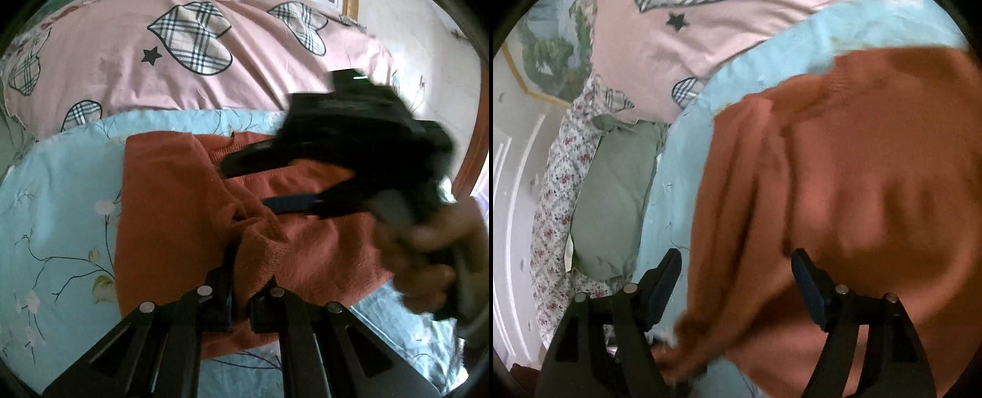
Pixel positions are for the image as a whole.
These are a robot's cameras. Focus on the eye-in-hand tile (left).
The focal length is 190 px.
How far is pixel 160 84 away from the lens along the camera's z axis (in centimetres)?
32.0

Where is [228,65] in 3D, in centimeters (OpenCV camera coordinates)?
(-2.5, -30.6, 32.7)

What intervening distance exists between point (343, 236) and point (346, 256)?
25 mm

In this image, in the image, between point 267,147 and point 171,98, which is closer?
point 267,147

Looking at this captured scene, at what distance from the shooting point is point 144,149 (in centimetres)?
21.2

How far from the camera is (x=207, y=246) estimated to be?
0.130 m

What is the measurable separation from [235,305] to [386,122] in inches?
4.54

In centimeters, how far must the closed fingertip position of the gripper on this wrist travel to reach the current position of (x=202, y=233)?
3.1

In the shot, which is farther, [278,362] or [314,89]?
[314,89]

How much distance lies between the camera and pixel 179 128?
32.9 centimetres

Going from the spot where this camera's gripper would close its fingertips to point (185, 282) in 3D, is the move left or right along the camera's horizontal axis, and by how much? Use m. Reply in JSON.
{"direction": "left", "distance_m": 0.036}

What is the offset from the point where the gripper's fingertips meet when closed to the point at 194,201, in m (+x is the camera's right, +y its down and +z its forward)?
(-0.038, -0.038, 0.022)

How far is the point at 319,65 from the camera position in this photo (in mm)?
372

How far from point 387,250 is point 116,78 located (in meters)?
0.504

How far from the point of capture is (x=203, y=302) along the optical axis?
0.071m

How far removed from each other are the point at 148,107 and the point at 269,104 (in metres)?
0.289

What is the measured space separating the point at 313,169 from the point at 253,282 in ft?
0.790

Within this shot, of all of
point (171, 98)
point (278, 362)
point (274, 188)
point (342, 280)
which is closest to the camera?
point (278, 362)

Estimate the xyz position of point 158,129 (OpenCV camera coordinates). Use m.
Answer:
(-0.160, -0.147, 0.318)

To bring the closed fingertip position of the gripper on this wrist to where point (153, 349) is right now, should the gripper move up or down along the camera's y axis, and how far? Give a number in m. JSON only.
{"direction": "down", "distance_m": 0.020}

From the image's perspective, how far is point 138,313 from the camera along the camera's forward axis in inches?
2.32

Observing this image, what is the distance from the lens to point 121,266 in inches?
4.54

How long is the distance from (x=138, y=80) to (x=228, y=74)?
201mm

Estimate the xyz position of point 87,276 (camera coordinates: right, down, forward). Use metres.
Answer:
(-0.151, 0.070, 0.130)

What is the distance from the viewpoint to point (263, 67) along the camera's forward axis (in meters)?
0.353

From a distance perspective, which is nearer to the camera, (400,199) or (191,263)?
(400,199)

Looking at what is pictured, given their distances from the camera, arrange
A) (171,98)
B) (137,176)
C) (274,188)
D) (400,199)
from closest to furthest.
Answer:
1. (400,199)
2. (137,176)
3. (274,188)
4. (171,98)
